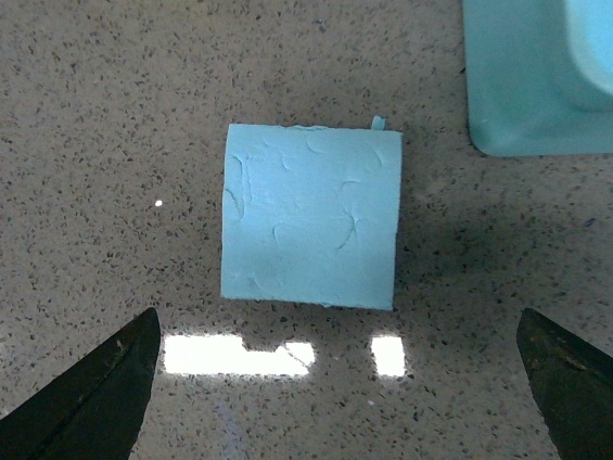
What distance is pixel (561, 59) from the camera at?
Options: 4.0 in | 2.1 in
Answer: 4.0 in
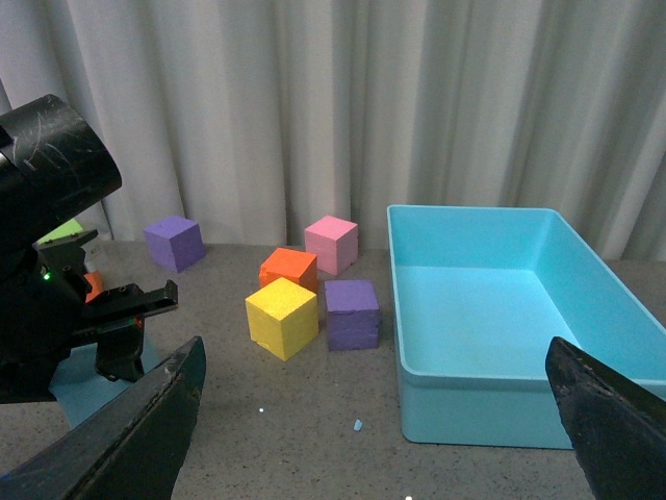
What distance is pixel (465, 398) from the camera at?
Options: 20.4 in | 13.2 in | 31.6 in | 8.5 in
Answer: 13.2 in
